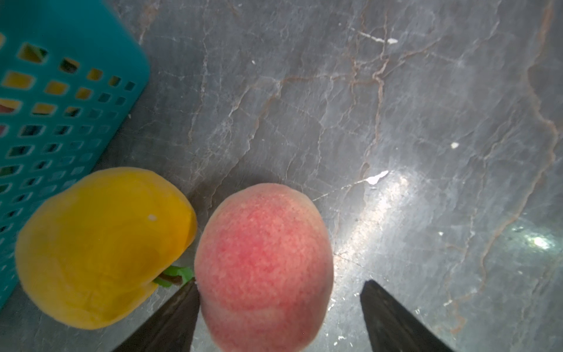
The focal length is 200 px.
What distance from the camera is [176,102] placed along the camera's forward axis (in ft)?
0.465

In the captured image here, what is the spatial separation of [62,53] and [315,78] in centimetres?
12.6

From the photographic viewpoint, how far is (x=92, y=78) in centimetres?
9.6

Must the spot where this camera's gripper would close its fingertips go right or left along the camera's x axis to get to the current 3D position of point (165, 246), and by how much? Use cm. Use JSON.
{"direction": "left", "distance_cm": 5.7}

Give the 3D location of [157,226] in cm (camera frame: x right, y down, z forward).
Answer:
(-5.9, 2.2, 9.5)

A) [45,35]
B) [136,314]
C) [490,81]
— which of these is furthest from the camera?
[136,314]

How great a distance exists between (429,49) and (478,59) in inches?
1.26

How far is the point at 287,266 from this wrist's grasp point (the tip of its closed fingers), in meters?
0.022

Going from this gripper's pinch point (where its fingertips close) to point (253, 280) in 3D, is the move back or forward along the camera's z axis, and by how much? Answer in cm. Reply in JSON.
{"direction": "back", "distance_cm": 1.7}

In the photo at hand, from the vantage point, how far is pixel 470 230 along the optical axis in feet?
0.455

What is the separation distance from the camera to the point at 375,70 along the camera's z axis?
13.3cm

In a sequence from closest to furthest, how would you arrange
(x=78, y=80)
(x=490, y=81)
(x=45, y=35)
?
1. (x=45, y=35)
2. (x=78, y=80)
3. (x=490, y=81)

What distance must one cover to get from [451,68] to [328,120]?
0.280 feet

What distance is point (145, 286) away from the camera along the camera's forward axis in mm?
101

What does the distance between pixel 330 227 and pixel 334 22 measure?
132 mm

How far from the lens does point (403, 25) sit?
129mm

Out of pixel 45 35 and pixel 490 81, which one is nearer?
pixel 45 35

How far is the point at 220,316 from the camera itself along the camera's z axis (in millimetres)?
81

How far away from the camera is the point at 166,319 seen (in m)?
0.069

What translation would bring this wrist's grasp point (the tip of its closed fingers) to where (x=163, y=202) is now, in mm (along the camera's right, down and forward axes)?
(-61, -39, 7)

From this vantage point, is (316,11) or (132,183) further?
(316,11)

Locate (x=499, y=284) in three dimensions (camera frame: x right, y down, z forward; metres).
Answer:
(0.158, 0.072, 0.141)

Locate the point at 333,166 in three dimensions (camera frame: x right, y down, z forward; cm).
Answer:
(3.8, -0.8, 14.0)

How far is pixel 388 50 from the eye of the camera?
0.429ft

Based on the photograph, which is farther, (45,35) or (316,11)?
(316,11)

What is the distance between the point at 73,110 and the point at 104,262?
0.074m

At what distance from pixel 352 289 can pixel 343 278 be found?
0.010 metres
